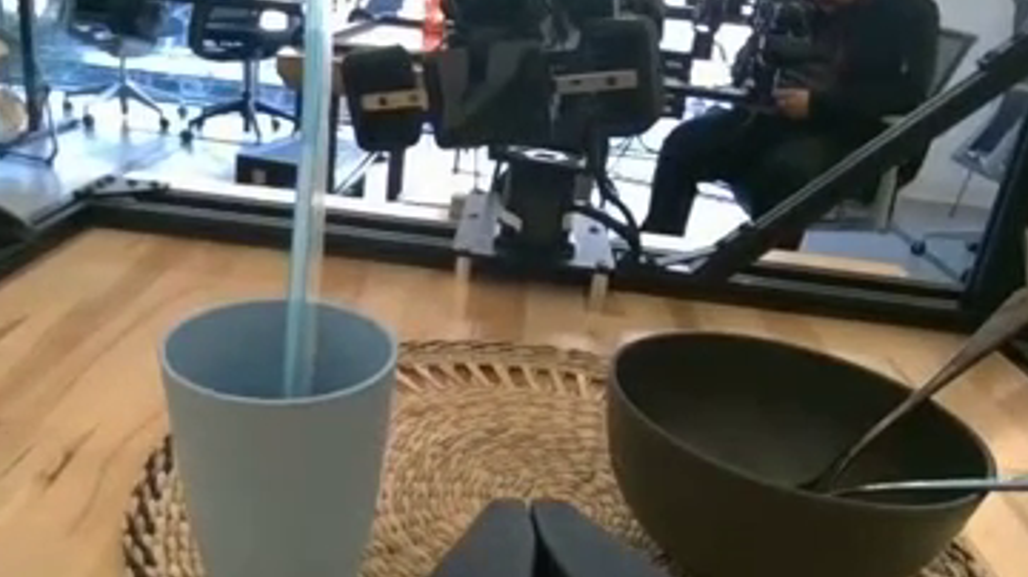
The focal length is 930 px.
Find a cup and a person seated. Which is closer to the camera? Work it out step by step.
Cup: at (281, 458), depth ≈ 29.0 cm
Person seated: at (763, 149), depth ≈ 246.8 cm
Depths: 29.0 < 246.8
Closer to the camera: cup
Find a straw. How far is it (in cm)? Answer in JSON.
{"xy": [318, 49], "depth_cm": 33.5}
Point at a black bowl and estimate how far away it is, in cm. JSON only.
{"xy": [738, 409], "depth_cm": 43.5}
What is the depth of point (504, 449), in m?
0.473
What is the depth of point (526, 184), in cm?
71.7
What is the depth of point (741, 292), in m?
0.733
